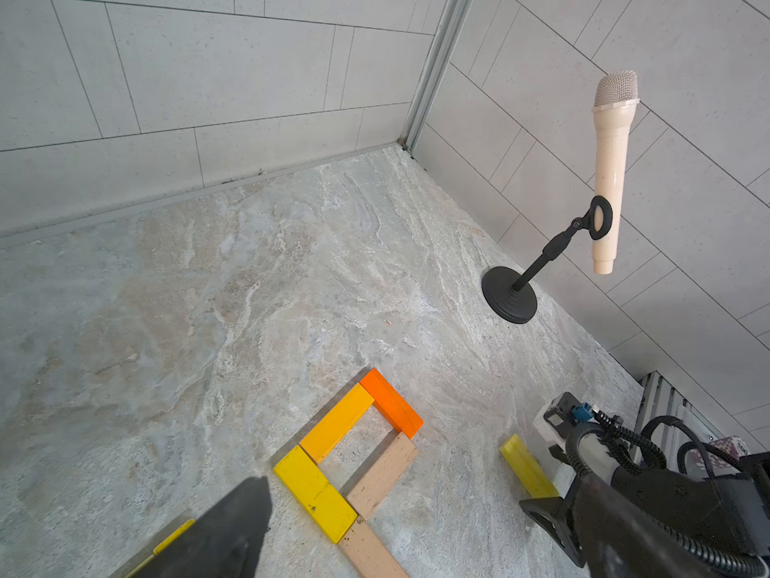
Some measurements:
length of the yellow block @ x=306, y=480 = 3.5 in
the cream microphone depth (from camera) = 14.5 in
